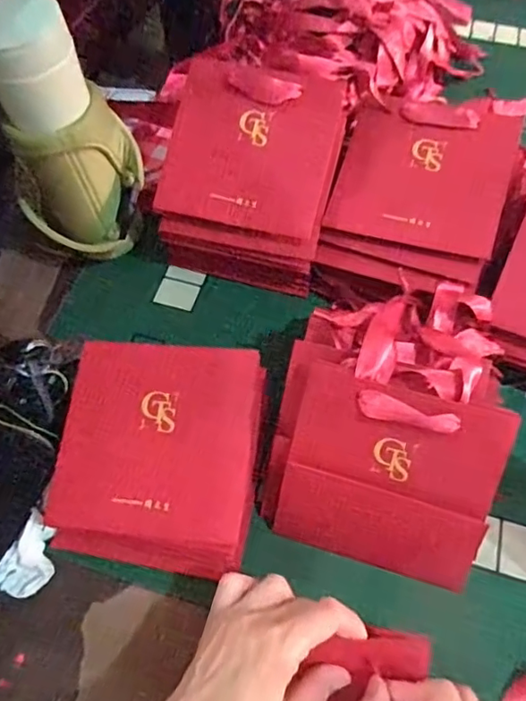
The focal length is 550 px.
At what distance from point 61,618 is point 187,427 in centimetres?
16.2

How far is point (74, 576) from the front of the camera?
1.325 ft

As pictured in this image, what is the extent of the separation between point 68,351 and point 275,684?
0.319m

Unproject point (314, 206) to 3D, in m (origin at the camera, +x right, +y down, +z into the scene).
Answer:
(0.044, -0.123, 0.470)

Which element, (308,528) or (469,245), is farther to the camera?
(469,245)

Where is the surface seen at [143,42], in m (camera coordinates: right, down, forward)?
(-0.128, -0.330, 0.589)

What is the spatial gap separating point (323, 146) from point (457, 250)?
0.469 feet

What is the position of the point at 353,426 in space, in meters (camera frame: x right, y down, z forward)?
(0.063, 0.052, 0.379)

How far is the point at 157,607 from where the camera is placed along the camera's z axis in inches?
15.50

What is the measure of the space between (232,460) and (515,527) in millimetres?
220

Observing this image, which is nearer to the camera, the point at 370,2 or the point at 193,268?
the point at 193,268

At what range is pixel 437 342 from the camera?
40.2cm

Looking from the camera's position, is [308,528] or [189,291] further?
[189,291]

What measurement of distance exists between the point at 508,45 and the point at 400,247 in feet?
1.493

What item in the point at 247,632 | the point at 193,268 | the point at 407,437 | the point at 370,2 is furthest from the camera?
the point at 370,2

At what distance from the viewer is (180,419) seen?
40.7cm

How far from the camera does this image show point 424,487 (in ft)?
1.241

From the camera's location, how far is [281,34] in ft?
2.076

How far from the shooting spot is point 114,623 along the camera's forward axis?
392 mm

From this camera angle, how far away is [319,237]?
0.475m

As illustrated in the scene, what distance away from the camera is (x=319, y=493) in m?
0.397

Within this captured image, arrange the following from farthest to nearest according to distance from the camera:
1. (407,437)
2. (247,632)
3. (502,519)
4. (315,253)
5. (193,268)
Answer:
(193,268) → (315,253) → (502,519) → (407,437) → (247,632)

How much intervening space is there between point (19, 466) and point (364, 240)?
331mm
